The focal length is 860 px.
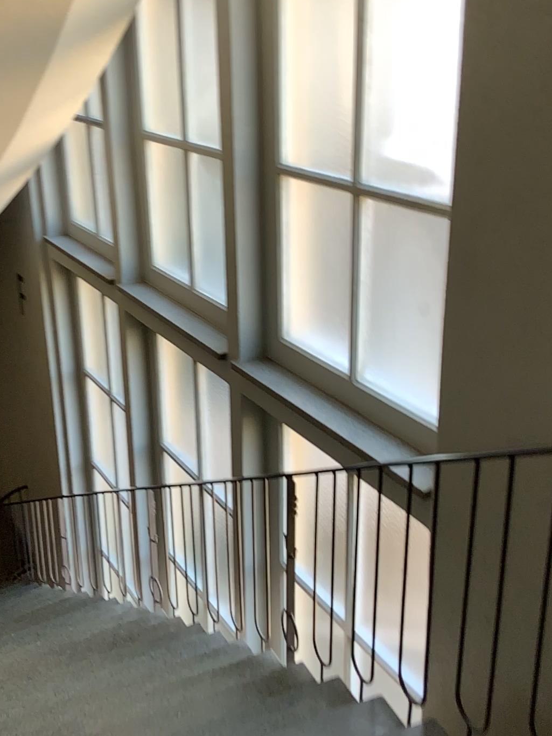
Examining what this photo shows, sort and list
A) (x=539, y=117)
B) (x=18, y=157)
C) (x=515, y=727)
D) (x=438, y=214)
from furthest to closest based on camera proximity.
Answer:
(x=18, y=157) > (x=438, y=214) > (x=515, y=727) > (x=539, y=117)

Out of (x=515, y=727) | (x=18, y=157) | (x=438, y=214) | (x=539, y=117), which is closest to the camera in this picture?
(x=539, y=117)

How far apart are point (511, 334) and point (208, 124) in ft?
8.66

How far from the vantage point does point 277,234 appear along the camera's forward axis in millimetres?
4037

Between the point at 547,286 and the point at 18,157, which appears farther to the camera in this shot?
the point at 18,157

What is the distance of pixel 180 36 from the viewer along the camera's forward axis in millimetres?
4613

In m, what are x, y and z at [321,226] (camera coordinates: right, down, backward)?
(0.20, -0.63, -3.76)

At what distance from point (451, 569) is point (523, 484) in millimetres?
335

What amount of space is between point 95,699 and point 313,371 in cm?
167

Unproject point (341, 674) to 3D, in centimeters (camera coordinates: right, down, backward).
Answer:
(25, 115, -327)

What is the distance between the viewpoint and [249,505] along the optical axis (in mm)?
4034

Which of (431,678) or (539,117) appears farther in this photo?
(431,678)

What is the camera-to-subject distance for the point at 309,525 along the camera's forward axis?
3.30 m

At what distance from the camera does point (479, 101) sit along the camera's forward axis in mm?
2368

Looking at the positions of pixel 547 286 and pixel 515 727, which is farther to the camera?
pixel 515 727

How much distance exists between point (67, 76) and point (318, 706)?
306cm

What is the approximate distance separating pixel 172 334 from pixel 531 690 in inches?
128

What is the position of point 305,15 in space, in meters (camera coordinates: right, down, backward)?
(0.13, -1.50, -3.59)

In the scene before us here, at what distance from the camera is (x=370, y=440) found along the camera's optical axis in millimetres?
3524

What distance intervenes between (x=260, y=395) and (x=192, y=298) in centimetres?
103

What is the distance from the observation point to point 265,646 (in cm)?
392

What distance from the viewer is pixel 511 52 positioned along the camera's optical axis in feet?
7.37

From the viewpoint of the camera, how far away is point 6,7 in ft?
10.9
